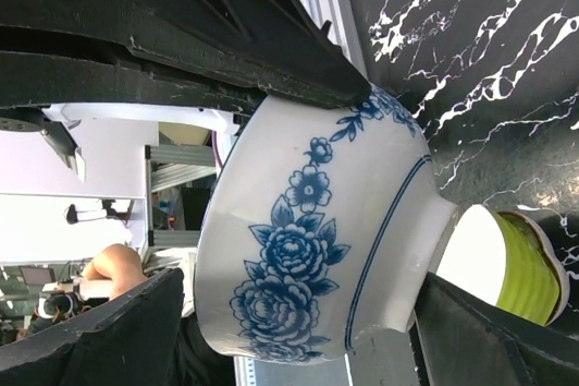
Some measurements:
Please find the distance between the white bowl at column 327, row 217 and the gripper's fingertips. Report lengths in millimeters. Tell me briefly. I'd put it at 42mm.
